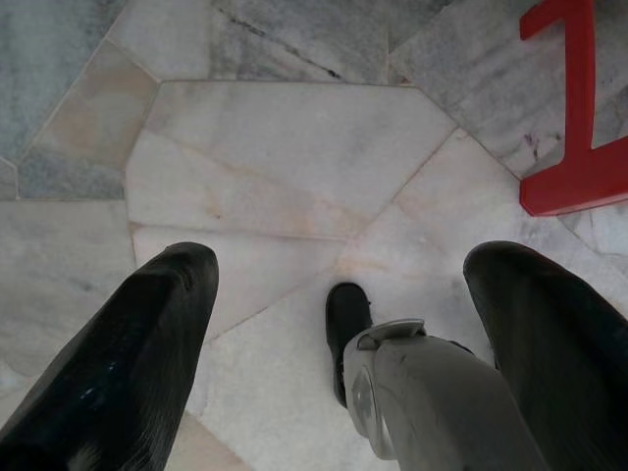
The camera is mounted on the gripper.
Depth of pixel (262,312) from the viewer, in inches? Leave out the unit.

24.9

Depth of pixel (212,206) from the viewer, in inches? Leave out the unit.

25.0

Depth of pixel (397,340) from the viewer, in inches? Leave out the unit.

12.2

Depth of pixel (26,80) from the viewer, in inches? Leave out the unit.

24.9

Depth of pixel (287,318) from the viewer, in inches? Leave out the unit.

24.9

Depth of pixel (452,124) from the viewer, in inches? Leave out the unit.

25.3

